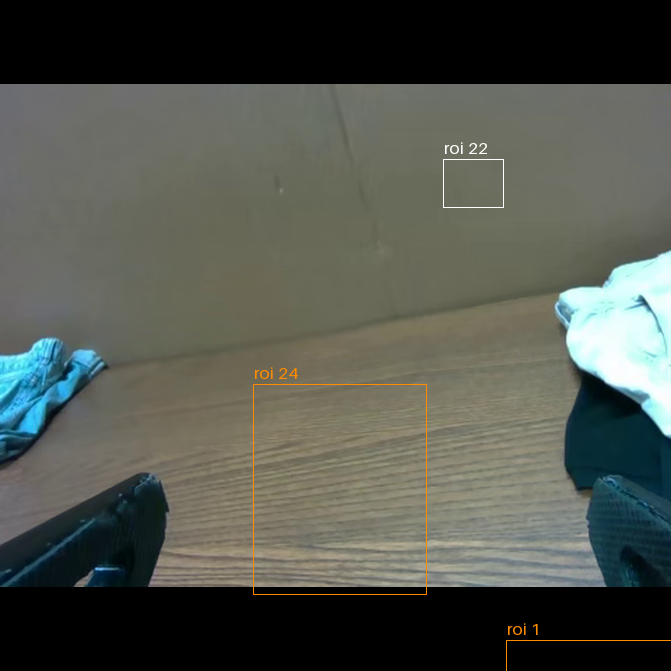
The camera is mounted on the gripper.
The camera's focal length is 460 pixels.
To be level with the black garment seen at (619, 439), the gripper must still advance 0.189 metres.
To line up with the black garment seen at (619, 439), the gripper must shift right.
